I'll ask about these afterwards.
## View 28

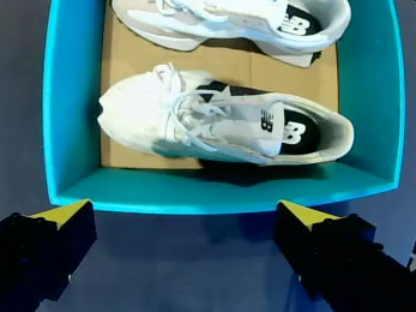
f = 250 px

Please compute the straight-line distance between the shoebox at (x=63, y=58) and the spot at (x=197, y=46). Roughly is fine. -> Around 0.17 meters.
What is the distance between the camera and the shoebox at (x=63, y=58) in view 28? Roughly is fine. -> 0.20 meters from the camera.
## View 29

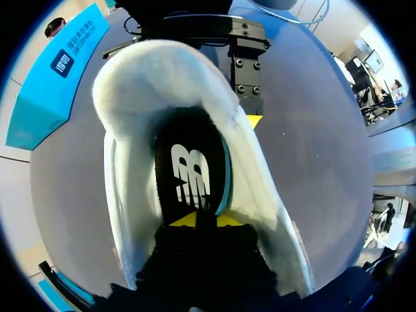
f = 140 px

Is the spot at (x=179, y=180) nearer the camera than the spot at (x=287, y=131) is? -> Yep.
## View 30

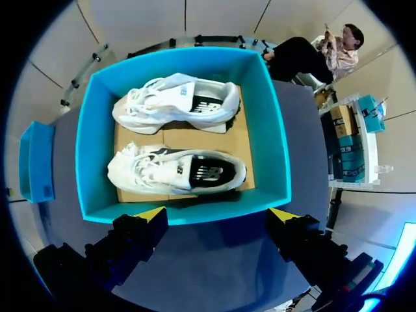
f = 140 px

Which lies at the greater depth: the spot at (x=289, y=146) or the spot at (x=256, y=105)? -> The spot at (x=289, y=146) is farther.
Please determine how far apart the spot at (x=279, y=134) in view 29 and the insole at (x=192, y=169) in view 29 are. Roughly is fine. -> Roughly 0.11 meters.
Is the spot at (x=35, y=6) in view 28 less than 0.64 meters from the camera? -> Yep.
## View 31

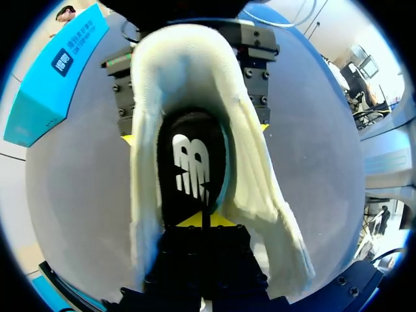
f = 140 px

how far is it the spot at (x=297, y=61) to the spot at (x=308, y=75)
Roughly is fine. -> ~0.04 meters
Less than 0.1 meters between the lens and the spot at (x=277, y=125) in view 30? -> Nope.
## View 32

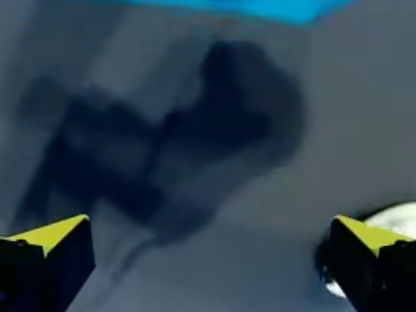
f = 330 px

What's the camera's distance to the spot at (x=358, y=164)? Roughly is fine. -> Roughly 0.35 meters from the viewpoint.
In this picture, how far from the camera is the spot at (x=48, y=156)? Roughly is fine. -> About 0.35 meters from the camera.
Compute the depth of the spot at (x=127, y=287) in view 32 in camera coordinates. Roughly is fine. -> Around 0.39 meters.
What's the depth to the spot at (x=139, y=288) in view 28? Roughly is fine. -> Close to 0.38 meters.
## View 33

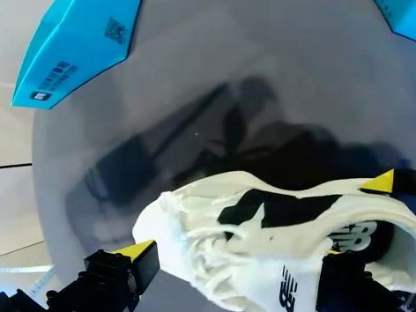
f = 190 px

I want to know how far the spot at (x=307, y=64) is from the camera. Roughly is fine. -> Somewhere near 0.17 meters.
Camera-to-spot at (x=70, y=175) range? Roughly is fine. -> Somewhere near 0.32 meters.
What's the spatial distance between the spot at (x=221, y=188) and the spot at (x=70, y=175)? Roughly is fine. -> About 0.35 meters apart.
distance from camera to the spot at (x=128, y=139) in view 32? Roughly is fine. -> 0.35 meters or so.
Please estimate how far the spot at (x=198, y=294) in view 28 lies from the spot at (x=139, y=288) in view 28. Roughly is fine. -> Best guess: 0.10 meters.
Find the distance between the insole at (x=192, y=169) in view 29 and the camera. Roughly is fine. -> Looks like 0.11 meters.
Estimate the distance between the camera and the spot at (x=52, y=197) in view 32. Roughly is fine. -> Estimated at 0.36 meters.
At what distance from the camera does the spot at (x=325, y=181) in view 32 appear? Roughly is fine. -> That's 0.36 meters.
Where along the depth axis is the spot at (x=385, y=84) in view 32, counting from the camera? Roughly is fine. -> The depth is 0.33 meters.
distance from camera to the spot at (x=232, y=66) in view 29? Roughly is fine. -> Looks like 0.08 meters.
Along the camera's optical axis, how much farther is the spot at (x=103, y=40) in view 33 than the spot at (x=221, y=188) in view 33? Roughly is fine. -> By about 0.04 meters.
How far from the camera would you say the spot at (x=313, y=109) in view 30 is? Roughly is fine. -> 0.39 meters, roughly.
